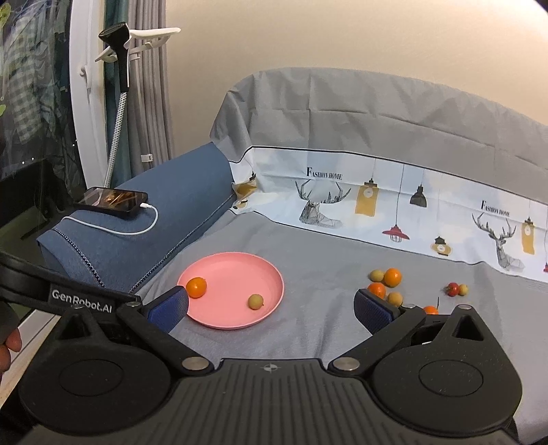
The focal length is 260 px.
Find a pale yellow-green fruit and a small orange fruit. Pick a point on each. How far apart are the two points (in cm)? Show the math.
Pale yellow-green fruit: pixel (256, 301), depth: about 41.9 cm
Small orange fruit: pixel (197, 287), depth: about 43.3 cm
Difference in the image plane: about 10.8 cm
Depth difference = 43.3 - 41.9 = 1.4 cm
Straight-line distance = sqrt(difference in the image plane^2 + depth difference^2) = sqrt(10.8^2 + 1.4^2) = 10.9 cm
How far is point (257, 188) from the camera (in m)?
0.806
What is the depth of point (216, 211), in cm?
68.1
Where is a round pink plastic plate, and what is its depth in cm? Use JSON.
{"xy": [270, 277], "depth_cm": 48.3}
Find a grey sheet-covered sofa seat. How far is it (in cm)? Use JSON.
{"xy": [325, 335], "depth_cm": 37.9}
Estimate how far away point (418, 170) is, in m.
0.658
